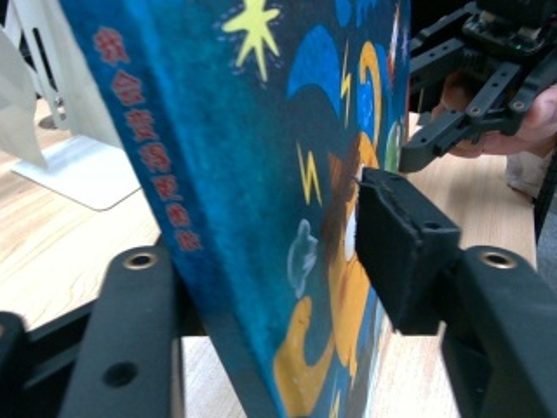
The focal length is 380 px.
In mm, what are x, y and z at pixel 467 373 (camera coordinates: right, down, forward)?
(36, 32, 73)

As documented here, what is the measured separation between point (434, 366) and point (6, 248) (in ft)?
1.014

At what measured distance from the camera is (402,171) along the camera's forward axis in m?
0.223

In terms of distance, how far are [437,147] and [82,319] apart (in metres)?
0.197

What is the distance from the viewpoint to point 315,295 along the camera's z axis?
9.0 centimetres

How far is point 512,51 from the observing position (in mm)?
224

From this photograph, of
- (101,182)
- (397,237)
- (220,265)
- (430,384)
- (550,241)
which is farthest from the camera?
(550,241)

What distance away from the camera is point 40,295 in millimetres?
246

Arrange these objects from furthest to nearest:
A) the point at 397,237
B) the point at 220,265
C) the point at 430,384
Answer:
the point at 430,384, the point at 397,237, the point at 220,265

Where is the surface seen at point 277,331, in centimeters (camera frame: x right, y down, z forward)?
(0.0, 2.4, 7.5)

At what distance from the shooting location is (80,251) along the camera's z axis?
280 mm

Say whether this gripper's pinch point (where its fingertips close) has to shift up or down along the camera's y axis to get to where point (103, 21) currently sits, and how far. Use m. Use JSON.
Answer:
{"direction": "up", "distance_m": 0.018}

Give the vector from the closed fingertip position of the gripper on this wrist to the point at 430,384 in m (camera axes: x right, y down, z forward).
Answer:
(0.083, 0.102, 0.104)

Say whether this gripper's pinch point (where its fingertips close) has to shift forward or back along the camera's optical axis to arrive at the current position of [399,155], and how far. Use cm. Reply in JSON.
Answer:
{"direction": "forward", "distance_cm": 10.1}

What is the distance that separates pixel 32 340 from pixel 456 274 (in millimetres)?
79

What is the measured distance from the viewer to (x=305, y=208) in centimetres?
8.2

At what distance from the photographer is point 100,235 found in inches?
11.59

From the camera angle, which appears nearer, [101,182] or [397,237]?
[397,237]

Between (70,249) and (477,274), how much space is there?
28.8 centimetres

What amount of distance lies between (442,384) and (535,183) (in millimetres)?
225

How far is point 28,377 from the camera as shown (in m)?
0.060

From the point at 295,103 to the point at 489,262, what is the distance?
49 millimetres

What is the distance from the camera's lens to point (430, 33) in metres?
0.249

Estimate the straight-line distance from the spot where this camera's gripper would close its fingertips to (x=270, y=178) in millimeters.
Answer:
40

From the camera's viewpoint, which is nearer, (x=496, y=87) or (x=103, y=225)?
(x=496, y=87)

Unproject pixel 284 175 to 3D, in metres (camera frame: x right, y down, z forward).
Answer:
(0.001, -0.006, 0.072)

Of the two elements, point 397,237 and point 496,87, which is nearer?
point 397,237
